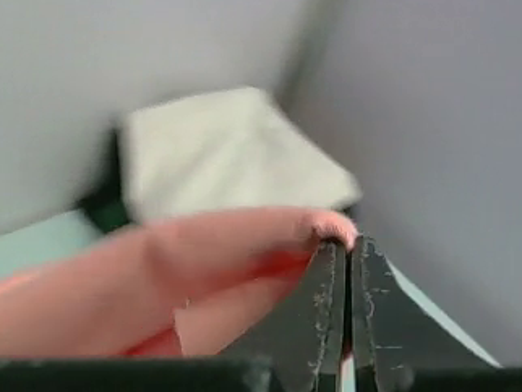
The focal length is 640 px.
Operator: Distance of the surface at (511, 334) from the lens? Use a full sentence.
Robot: The distance between the lens and the surface at (511, 334) is 33.5 inches.
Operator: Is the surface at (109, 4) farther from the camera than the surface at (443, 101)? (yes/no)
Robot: No
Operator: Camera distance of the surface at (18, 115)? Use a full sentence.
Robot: The surface at (18, 115) lies at roughly 26.7 inches from the camera.
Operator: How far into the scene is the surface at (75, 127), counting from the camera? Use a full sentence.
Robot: From the viewpoint of this photo, the surface at (75, 127) is 29.2 inches away.
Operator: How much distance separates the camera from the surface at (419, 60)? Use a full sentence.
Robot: The z-distance from the camera to the surface at (419, 60) is 32.2 inches.
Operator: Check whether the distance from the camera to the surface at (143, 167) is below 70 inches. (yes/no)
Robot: Yes
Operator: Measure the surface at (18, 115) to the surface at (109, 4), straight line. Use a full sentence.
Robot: The distance of the surface at (18, 115) from the surface at (109, 4) is about 5.7 inches.
